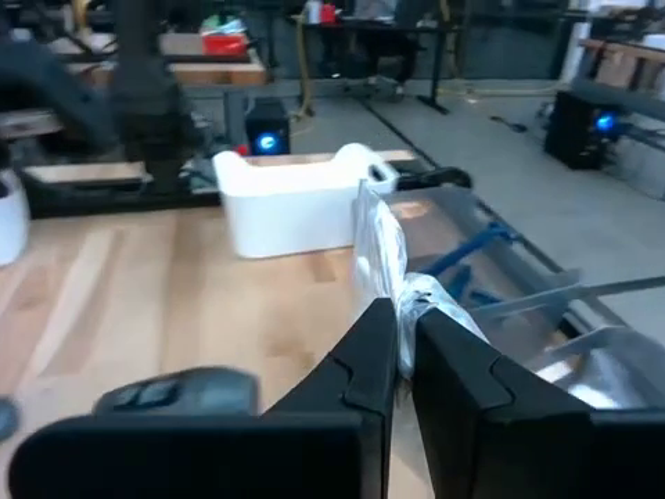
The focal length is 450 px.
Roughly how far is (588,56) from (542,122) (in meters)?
0.681

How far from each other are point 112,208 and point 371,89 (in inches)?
160.19

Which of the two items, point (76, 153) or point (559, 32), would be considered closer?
point (76, 153)

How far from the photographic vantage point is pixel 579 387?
0.932ft

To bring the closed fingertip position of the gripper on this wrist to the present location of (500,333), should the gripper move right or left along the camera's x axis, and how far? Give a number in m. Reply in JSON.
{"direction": "right", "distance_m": 0.107}

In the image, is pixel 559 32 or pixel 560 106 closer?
pixel 560 106

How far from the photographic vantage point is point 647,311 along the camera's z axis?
5.830 ft

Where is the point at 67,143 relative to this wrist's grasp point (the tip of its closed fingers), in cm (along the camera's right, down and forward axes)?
(-13.7, -6.5, 10.1)

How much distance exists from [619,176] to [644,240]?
0.996 metres

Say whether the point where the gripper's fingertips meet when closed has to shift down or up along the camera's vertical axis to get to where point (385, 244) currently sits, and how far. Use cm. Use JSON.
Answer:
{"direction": "up", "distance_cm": 1.9}

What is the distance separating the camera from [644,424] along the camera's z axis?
3.3 centimetres

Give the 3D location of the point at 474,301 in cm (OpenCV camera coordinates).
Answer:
(13.7, 5.0, 42.6)

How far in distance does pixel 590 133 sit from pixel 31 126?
3.459 m

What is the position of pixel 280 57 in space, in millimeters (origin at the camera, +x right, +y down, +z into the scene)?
(-463, -1741, 4112)

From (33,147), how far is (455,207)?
380mm

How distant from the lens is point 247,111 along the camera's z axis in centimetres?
222.9

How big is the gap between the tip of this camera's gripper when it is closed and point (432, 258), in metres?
0.409

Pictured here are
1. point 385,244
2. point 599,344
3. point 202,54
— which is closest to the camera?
point 385,244

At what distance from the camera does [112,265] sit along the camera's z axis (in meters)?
0.491

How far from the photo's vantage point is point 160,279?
472 mm

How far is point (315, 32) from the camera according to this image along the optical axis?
3893mm

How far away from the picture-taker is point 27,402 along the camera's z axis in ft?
1.109

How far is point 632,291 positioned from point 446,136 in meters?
2.204

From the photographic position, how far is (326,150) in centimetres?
313.6

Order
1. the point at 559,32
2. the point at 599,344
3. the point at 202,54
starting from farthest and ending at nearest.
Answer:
the point at 559,32
the point at 202,54
the point at 599,344

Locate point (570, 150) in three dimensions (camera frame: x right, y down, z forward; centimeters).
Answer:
(172.5, -71.9, 313.1)

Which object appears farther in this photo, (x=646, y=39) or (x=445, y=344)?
(x=646, y=39)
